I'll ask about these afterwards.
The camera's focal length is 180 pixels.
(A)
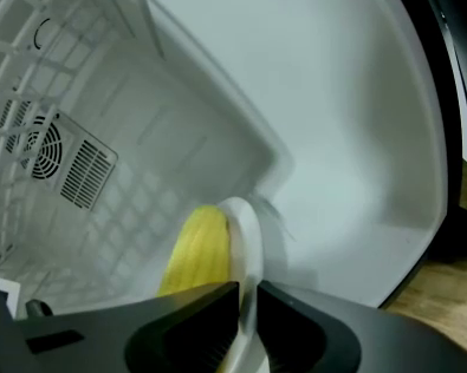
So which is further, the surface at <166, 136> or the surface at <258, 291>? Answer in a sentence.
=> From the camera's viewpoint, the farther of the surface at <166, 136> and the surface at <258, 291> is the surface at <166, 136>.
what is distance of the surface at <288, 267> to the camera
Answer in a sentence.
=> The camera sees the surface at <288, 267> at a depth of 4.2 inches.
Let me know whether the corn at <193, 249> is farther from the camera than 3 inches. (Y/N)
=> Y
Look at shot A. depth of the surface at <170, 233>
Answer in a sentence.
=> The camera is separated from the surface at <170, 233> by 9.8 inches.
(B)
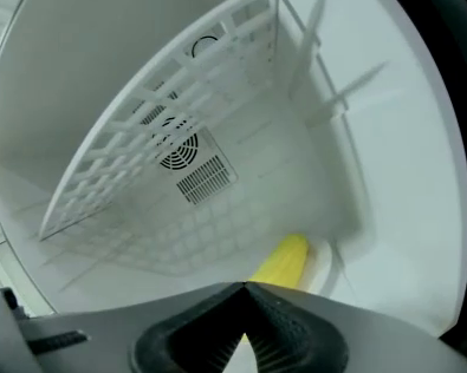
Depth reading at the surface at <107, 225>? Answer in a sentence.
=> From the viewpoint of this photo, the surface at <107, 225> is 11.1 inches away.
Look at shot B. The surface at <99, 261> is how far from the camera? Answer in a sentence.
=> The camera is separated from the surface at <99, 261> by 9.2 inches.
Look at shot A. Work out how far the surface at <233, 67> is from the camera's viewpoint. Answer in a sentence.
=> The surface at <233, 67> has a depth from the camera of 3.6 inches.
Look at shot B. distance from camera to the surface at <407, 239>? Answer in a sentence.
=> By my estimate, the surface at <407, 239> is 3.7 inches from the camera.
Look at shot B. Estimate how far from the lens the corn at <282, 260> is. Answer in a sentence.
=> The photo places the corn at <282, 260> at a depth of 7.8 inches.
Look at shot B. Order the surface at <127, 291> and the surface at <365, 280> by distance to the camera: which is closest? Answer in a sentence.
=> Between the surface at <127, 291> and the surface at <365, 280>, the one more in the foreground is the surface at <365, 280>.
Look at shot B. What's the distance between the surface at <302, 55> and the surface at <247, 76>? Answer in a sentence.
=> From the surface at <302, 55> to the surface at <247, 76> it is 3.3 inches.
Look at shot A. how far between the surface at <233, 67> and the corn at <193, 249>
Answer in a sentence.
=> Between the surface at <233, 67> and the corn at <193, 249>, the distance is 5.0 inches.
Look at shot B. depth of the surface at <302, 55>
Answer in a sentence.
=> The estimated depth of the surface at <302, 55> from the camera is 4.1 inches.
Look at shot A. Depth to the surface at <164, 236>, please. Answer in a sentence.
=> In camera coordinates, the surface at <164, 236> has a depth of 9.8 inches.
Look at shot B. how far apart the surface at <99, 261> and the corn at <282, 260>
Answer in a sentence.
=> A straight line from the surface at <99, 261> to the corn at <282, 260> would be 10.8 inches long.
